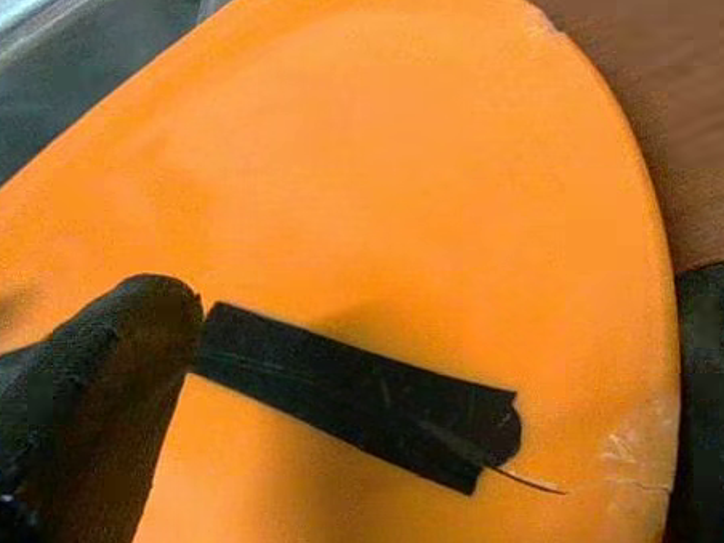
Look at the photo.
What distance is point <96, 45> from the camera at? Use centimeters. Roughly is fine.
Approximately 45 centimeters.

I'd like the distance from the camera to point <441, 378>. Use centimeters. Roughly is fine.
Roughly 11 centimeters.

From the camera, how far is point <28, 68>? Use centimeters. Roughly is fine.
I'd estimate 46 centimeters.

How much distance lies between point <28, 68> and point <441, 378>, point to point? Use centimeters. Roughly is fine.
roughly 47 centimeters

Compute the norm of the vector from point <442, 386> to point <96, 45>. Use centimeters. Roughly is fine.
It comes to 44 centimeters.

